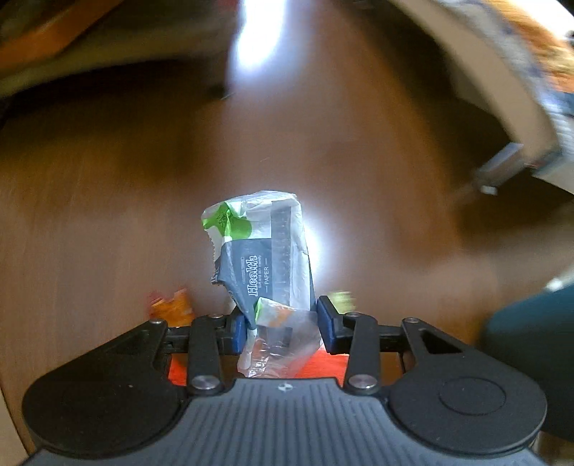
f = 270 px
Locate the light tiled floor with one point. This image doesn't seem to have a light tiled floor in it.
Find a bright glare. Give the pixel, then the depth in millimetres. 257,34, 421mm
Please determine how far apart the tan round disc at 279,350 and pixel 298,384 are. The camera can't see the tan round disc from here.
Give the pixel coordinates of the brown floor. 107,200
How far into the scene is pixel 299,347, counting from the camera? The range from the camera to pixel 299,347 is 129mm.
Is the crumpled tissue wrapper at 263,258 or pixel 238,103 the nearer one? Checking the crumpled tissue wrapper at 263,258 against pixel 238,103, the one with less depth is the crumpled tissue wrapper at 263,258.
